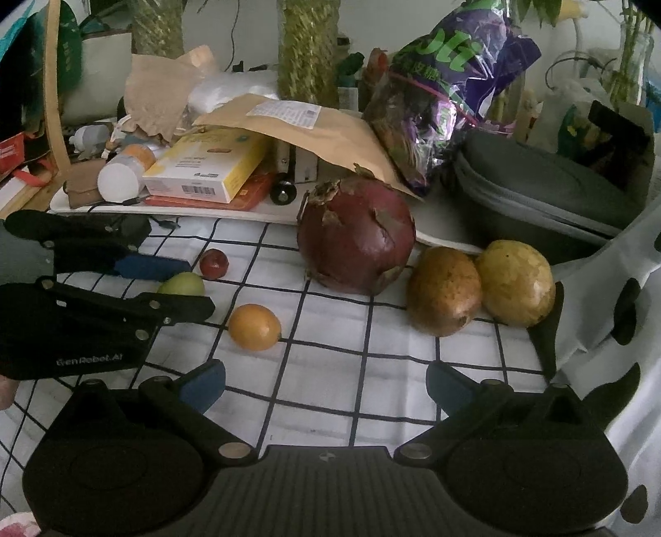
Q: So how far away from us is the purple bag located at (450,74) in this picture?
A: about 7.8 in
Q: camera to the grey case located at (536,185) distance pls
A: about 7.0 in
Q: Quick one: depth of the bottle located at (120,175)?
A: about 9.9 in
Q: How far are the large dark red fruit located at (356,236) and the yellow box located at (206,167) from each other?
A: about 7.2 in
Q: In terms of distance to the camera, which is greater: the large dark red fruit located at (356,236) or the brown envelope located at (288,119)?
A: the brown envelope
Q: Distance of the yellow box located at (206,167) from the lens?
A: about 10.4 in
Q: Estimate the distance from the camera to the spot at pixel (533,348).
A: about 7.1 in
